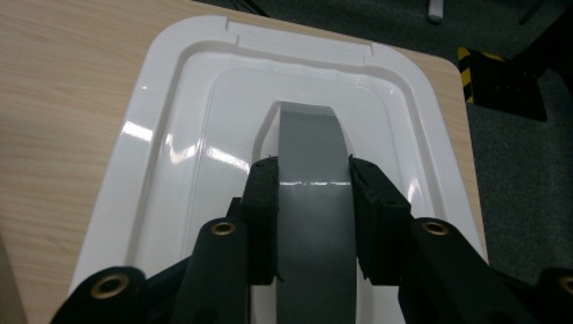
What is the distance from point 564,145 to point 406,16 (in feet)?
2.884

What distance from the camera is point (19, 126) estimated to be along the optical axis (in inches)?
10.15

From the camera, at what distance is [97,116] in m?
0.272

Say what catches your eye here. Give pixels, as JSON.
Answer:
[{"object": "white lid", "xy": [168, 135]}]

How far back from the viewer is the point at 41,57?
29.6cm

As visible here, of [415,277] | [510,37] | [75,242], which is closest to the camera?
[415,277]

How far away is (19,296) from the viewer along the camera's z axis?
19.8 cm

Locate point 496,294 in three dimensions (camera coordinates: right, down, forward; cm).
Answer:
(3.7, 2.3, 5.1)

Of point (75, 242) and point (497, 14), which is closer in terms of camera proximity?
point (75, 242)

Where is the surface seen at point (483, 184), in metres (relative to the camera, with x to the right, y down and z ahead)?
(0.702, 0.080, 1.038)

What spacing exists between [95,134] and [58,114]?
1.67 inches

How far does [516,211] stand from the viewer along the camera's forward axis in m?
1.009

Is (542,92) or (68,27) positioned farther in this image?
(542,92)

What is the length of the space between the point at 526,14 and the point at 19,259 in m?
2.193

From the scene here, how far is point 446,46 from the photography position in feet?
4.481

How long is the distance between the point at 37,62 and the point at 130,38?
9.1cm

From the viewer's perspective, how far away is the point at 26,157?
0.246 m

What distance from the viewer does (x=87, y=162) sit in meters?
0.250
